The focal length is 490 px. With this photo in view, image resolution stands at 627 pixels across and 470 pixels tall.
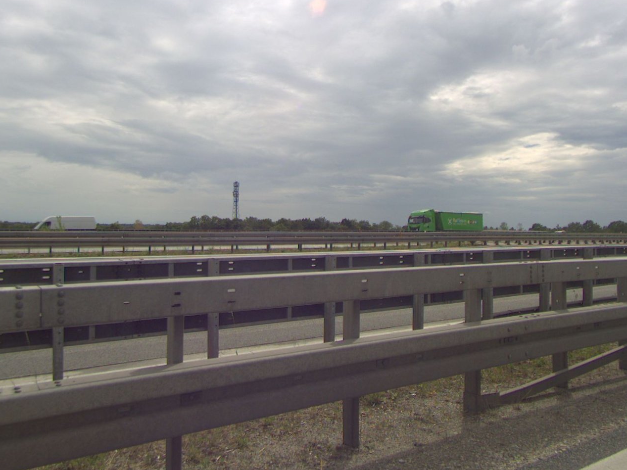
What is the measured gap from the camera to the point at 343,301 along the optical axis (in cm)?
339

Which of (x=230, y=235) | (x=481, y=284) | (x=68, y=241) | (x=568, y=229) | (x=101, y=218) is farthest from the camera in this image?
(x=101, y=218)

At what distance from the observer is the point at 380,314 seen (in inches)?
317

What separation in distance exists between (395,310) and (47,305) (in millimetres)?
5822

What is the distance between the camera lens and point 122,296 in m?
8.82

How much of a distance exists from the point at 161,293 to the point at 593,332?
7165 millimetres

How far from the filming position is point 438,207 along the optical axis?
6837 cm

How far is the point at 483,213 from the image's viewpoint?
243 feet

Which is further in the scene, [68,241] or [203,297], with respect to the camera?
[68,241]

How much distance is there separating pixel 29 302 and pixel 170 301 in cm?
238

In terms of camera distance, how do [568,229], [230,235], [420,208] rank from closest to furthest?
[230,235] < [568,229] < [420,208]

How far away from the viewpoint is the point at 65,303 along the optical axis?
25.6 ft

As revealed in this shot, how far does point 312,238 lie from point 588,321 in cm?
2083

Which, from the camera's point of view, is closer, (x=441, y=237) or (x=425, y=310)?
(x=425, y=310)

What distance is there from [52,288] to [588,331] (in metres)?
4.62

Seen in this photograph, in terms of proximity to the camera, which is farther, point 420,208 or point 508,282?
point 420,208

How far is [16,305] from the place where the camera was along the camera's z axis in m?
7.48

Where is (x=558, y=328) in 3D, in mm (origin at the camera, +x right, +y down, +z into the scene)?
(2082, 766, 4449)

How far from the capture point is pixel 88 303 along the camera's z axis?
26.6 ft

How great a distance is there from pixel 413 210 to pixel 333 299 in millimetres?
65696

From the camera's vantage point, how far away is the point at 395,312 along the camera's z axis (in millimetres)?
8286

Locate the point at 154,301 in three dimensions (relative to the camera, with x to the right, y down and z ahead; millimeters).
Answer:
(-2858, 1147, 8553)

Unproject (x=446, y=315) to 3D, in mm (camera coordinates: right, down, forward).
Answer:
(2130, 1253, 8229)
